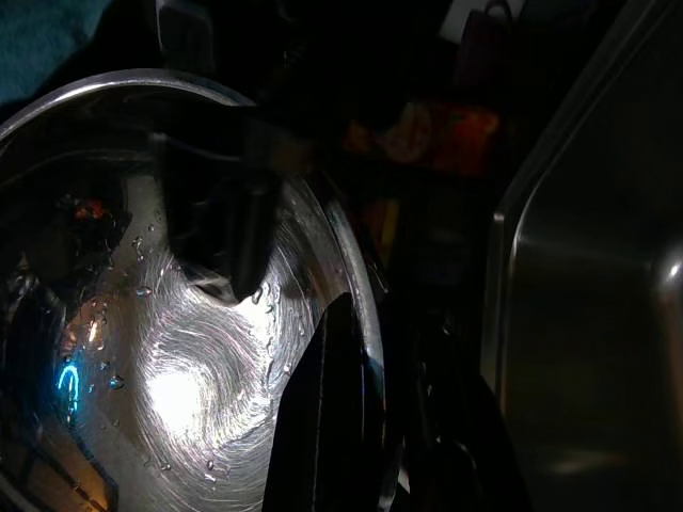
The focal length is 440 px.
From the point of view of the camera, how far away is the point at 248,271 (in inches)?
4.96

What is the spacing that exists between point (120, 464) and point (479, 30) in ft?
1.844

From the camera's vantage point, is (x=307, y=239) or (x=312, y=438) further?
(x=307, y=239)

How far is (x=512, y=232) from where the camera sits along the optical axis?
0.510m

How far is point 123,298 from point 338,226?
9.7cm

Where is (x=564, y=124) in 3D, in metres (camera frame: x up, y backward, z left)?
(0.120, -0.401, -0.205)

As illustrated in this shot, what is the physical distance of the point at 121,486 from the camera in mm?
142

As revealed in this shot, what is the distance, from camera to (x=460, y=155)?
0.554 m

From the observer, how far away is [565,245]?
482 millimetres

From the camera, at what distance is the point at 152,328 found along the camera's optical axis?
14.8cm

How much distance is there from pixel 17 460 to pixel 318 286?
11.9cm

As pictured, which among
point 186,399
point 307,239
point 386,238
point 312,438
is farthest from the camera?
point 386,238

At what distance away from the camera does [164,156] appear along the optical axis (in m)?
0.111

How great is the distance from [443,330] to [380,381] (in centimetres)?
1.6

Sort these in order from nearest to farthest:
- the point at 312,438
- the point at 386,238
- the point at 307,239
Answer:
the point at 312,438
the point at 307,239
the point at 386,238

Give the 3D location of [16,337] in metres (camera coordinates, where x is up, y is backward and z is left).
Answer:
(-0.028, -0.143, 0.109)

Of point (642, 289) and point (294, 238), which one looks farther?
point (642, 289)

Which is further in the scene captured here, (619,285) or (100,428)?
(619,285)

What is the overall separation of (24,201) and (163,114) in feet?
0.218

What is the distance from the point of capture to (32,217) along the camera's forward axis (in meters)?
0.140

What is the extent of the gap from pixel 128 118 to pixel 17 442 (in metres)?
0.112

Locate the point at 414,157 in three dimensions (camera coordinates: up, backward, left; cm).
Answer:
(12.6, -57.0, -9.2)

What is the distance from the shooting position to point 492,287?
1.658 feet
